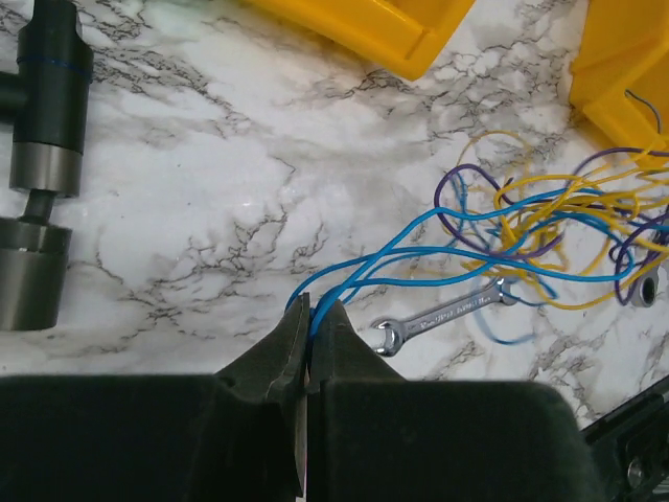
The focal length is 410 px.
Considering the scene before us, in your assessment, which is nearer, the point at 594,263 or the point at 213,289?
the point at 213,289

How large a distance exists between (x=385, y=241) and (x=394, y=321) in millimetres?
53

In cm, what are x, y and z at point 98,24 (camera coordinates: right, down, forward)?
(-10.9, -10.6, 18.5)

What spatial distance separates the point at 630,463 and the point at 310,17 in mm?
503

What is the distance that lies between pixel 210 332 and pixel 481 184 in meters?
0.23

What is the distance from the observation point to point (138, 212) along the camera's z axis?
19.3 cm

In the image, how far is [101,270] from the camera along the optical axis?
0.18 meters

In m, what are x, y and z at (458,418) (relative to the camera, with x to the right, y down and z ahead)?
(0.009, 0.012, 0.031)

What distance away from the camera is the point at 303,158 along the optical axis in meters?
0.24

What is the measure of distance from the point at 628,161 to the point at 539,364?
0.25 meters

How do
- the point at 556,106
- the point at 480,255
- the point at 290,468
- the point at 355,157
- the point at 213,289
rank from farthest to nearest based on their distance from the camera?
the point at 556,106 > the point at 480,255 > the point at 355,157 > the point at 213,289 > the point at 290,468

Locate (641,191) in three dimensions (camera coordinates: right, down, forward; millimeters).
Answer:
(335, -71, 446)

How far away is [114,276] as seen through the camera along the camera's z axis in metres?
0.19

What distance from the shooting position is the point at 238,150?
0.22 m

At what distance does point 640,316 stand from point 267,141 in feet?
1.47

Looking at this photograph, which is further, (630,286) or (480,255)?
(630,286)

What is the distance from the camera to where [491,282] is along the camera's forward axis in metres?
0.32

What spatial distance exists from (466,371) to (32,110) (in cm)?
29.6

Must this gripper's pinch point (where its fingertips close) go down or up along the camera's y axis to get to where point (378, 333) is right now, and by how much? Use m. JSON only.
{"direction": "down", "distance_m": 0.030}

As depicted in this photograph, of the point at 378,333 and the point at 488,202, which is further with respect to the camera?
the point at 488,202

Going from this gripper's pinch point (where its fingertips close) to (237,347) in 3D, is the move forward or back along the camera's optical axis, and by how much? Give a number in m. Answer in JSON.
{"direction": "forward", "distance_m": 0.067}

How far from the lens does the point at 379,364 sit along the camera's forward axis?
0.08 meters

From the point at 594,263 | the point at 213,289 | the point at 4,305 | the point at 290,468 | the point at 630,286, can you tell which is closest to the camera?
the point at 290,468

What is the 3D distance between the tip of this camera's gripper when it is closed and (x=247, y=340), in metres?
0.09

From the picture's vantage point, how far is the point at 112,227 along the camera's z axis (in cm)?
18.7

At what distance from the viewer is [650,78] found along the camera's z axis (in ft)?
1.38

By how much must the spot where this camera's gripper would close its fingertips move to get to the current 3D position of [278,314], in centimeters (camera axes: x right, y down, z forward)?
(-2.6, 1.4, 7.9)
